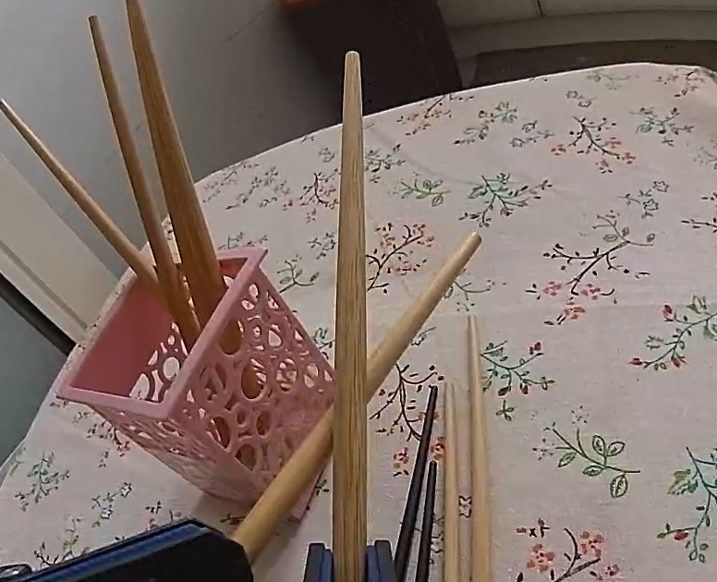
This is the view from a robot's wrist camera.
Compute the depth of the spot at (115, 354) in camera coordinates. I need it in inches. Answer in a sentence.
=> The estimated depth of the spot at (115, 354) from the camera is 9.2 inches.
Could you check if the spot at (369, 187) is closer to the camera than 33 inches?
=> yes
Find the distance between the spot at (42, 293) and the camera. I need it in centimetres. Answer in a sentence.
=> The distance from the camera to the spot at (42, 293) is 43.9 centimetres.
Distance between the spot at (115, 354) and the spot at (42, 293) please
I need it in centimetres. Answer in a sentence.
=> The vector from the spot at (115, 354) to the spot at (42, 293) has a length of 26.5 centimetres.
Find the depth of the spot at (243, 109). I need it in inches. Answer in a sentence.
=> The spot at (243, 109) is at a depth of 33.9 inches.
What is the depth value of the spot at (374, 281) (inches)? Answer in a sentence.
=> In this image, the depth of the spot at (374, 281) is roughly 13.3 inches.
